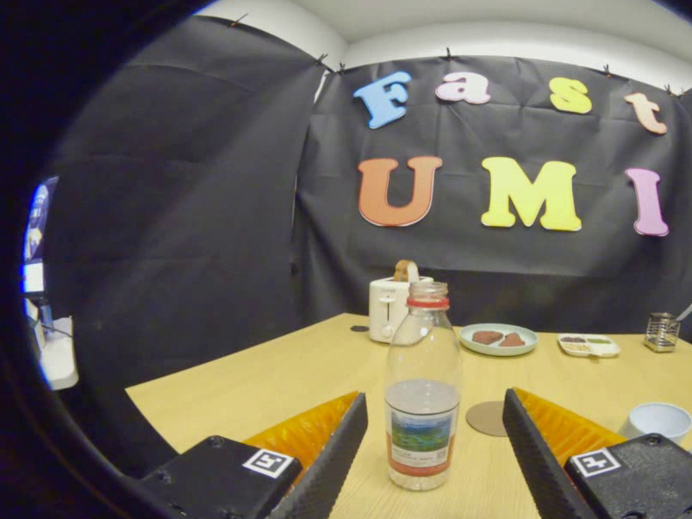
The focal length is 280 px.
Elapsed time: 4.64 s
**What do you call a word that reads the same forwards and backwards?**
A palindrome

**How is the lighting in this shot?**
Bright and fairly even on the table

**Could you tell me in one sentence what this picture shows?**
A two-fingered gripper faces an open clear bottle on a wooden table, with a toaster and dishes behind it and colourful letters on a black backdrop.

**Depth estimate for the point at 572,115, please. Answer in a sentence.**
I'd estimate 63.4cm.

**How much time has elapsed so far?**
The elapsed time is 4.64 seconds.

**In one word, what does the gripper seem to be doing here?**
Grasping

